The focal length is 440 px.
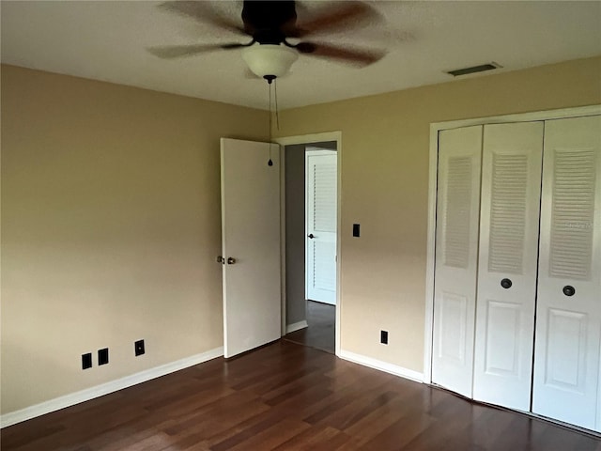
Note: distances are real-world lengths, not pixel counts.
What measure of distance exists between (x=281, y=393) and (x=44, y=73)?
271cm

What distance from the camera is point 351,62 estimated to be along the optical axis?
8.87 feet

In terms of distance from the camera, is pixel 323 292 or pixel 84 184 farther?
pixel 323 292

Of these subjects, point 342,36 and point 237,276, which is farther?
point 237,276

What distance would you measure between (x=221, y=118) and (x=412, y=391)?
2745 mm

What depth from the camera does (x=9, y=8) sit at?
74.9 inches

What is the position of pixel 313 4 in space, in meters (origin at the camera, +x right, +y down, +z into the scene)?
(0.05, -0.92, 1.85)

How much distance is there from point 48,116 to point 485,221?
2.99 metres

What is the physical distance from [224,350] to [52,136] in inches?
86.3

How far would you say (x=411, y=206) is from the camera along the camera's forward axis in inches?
135

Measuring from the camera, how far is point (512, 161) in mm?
2912

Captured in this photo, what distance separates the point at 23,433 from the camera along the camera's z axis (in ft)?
8.95

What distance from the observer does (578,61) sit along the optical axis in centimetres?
266

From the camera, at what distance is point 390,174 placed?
3.55 m

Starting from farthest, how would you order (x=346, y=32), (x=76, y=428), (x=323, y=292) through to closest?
(x=323, y=292)
(x=76, y=428)
(x=346, y=32)

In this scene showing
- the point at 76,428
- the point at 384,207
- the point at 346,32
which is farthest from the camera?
the point at 384,207

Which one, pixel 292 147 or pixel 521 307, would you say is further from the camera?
pixel 292 147

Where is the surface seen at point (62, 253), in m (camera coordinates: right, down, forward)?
(-1.61, 0.19, 3.00)

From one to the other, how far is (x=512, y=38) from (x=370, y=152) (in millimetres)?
1512

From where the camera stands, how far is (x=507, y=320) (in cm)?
300

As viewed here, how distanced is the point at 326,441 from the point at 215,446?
65cm

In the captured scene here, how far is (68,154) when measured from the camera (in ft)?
9.84

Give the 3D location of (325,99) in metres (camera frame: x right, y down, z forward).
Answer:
(0.21, -1.08, 3.80)
